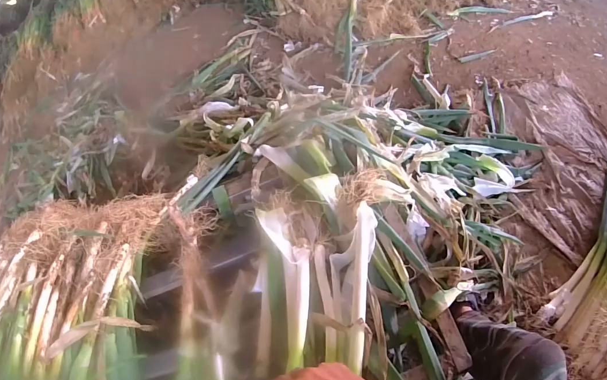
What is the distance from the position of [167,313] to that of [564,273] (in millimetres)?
1110

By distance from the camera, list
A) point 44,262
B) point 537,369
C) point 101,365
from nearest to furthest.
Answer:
point 537,369 < point 101,365 < point 44,262

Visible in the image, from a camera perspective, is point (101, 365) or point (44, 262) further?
point (44, 262)

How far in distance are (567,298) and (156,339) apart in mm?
1117

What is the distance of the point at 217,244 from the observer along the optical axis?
927 mm

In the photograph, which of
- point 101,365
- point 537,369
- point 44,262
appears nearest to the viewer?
point 537,369

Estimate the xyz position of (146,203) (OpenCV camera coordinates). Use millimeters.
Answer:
(-326, 23, 695)

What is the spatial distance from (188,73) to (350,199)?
45.41 inches

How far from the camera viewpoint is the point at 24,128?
1719 millimetres

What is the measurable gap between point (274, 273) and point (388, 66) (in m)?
1.034

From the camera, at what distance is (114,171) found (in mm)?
1210

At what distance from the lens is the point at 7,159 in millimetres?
1504

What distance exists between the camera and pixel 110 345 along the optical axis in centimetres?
52.4

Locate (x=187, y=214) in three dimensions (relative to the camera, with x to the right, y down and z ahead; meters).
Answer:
(-0.230, 0.047, 0.683)

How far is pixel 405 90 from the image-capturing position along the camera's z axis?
1228 mm

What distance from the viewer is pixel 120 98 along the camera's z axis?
4.827ft

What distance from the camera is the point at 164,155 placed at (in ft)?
3.873

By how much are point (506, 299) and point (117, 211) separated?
920 millimetres

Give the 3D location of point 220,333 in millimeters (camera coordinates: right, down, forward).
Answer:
(-138, 243, 558)

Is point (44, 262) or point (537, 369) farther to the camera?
point (44, 262)

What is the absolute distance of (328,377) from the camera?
33.3cm

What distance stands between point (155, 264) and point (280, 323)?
1.718 feet
